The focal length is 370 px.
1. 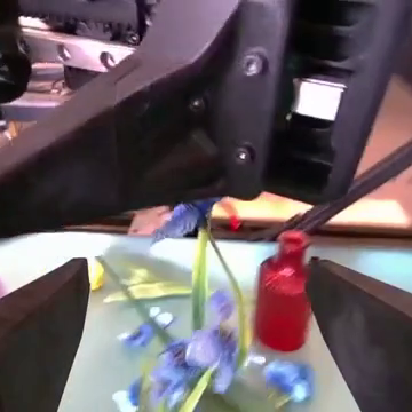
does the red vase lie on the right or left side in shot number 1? Right.
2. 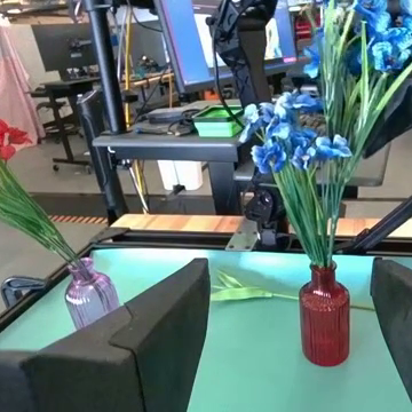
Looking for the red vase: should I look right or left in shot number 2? Right.
